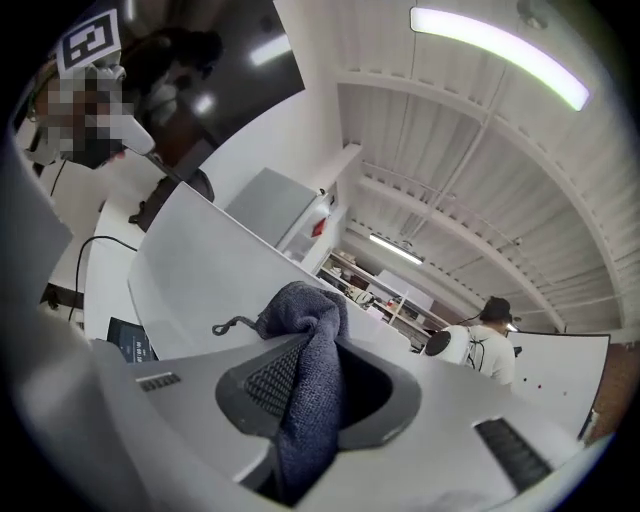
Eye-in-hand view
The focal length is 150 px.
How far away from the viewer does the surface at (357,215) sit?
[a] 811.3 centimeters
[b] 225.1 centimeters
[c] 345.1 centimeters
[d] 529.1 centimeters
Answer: c
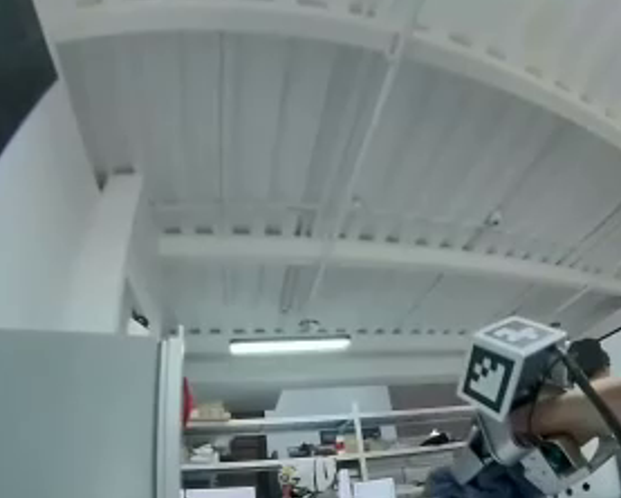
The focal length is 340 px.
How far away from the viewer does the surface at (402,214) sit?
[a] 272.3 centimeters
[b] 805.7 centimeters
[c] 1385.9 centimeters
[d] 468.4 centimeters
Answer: a
